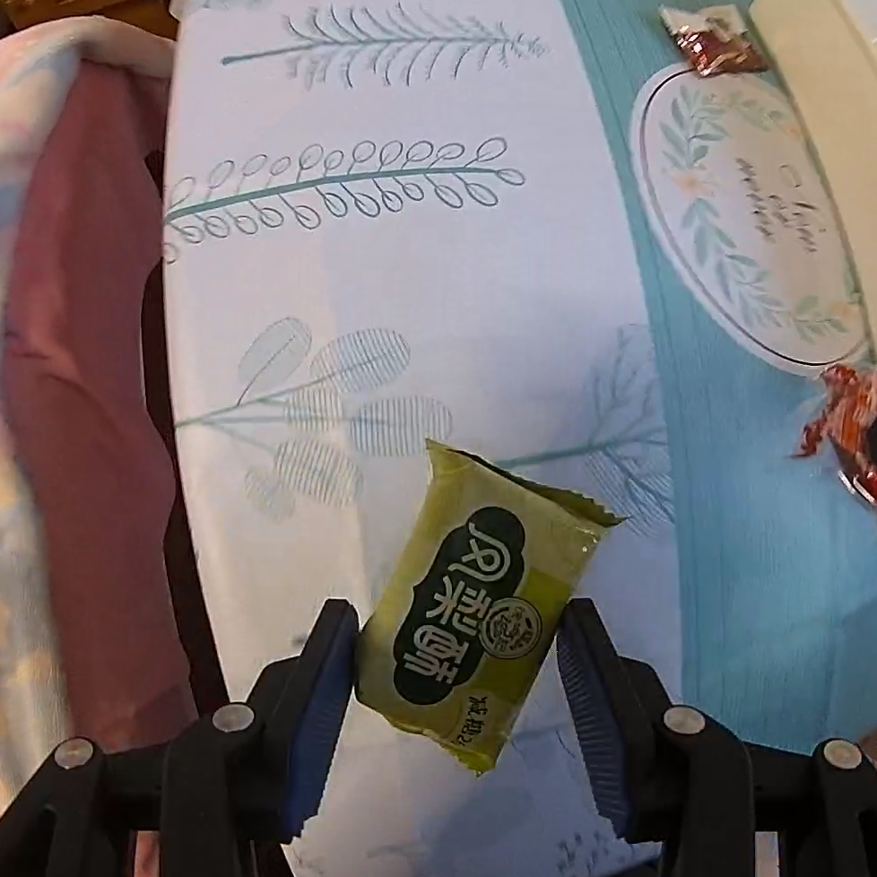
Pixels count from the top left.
- How far off is the tablecloth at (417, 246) from whoever took this picture? Round it. Reply in plain English.
- The photo places the tablecloth at a depth of 22 cm.
- How wide does the hand have to open to take the green snack packet? Round it. Reply in plain English.
- Edge to edge, the green snack packet spans 4 cm.
- Along whichever side is longest, how long is the green snack packet? Round it. Reply in plain English.
- The span of the green snack packet along its longest direction is 6 cm.
- What is the distance between the camera and the green snack packet? Round it. Reply in plain English.
- The distance between the camera and the green snack packet comes out to 11 cm.
